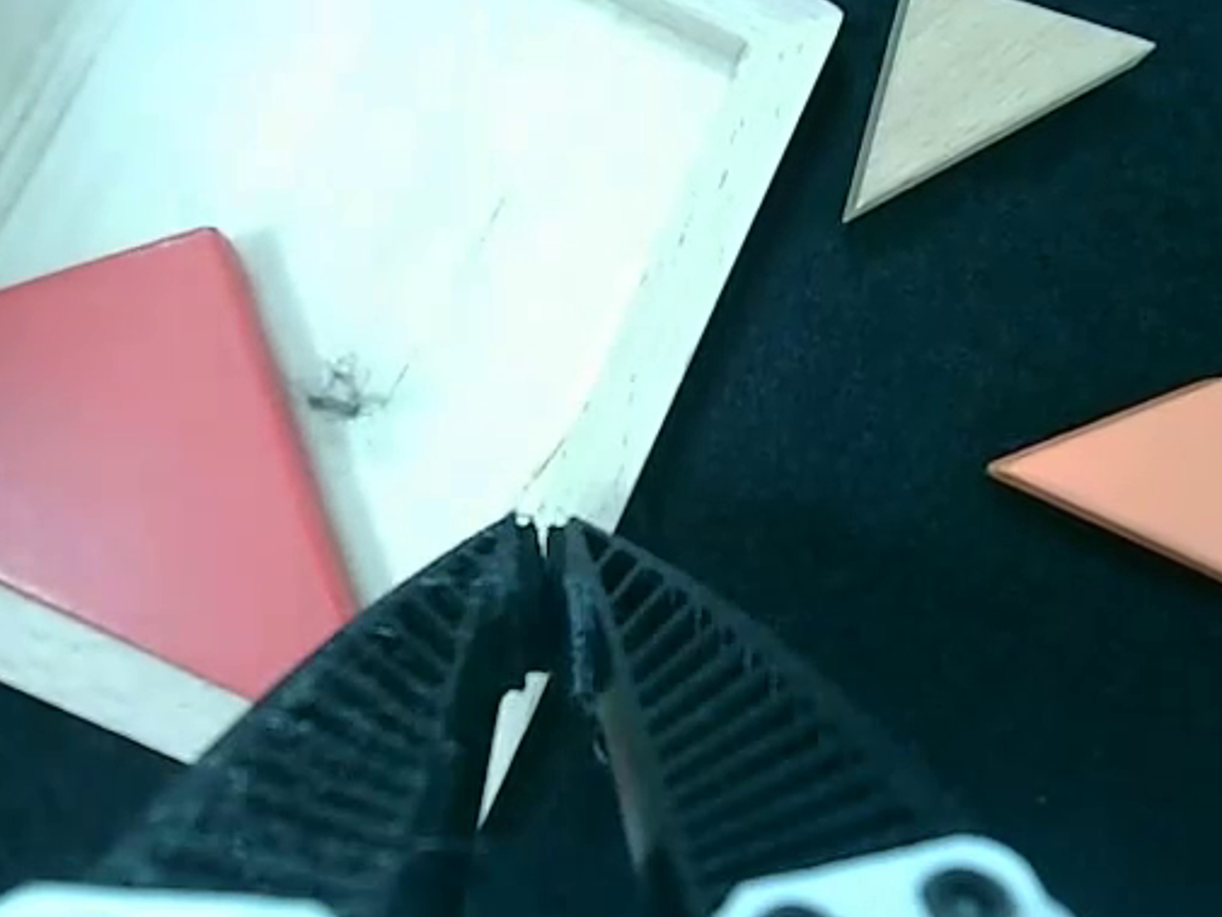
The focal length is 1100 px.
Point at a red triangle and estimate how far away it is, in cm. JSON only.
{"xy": [81, 427], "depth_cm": 14.4}
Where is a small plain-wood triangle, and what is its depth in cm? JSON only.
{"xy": [978, 59], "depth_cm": 15.1}
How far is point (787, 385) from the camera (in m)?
0.15
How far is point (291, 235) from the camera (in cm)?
15.0
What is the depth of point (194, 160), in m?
0.15
